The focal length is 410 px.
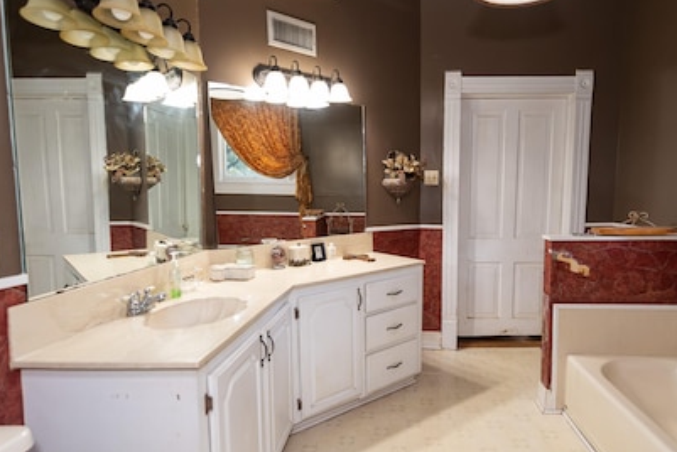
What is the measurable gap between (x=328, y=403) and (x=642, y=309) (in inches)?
72.5

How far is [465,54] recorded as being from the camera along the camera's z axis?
10.5 ft

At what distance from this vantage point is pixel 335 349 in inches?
88.1

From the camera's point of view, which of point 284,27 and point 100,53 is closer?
point 100,53

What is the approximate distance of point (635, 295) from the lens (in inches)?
83.3

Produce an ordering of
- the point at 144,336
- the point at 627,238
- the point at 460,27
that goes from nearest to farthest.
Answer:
the point at 144,336, the point at 627,238, the point at 460,27

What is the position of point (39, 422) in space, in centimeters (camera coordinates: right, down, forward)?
(-86, 58, 129)

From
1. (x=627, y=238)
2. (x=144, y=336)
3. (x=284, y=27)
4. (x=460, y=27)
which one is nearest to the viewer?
(x=144, y=336)

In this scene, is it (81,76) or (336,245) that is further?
(336,245)

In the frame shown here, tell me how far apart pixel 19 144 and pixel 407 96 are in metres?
2.54

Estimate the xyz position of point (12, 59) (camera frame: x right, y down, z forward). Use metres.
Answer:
(-0.92, -0.47, 1.30)

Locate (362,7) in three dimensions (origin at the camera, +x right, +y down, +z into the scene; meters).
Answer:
(0.20, -1.57, 2.98)

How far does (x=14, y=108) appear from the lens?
1308 millimetres

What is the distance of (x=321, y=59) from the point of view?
9.28ft

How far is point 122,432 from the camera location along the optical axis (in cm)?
126

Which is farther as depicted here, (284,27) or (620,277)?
(284,27)

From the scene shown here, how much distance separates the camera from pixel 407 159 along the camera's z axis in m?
3.16

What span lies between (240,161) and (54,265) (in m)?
1.23

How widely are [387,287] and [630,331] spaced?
142 cm

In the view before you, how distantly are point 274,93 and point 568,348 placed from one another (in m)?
2.31

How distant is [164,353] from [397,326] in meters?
1.55

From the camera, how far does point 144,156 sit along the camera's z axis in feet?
6.22

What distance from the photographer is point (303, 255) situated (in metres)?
2.59
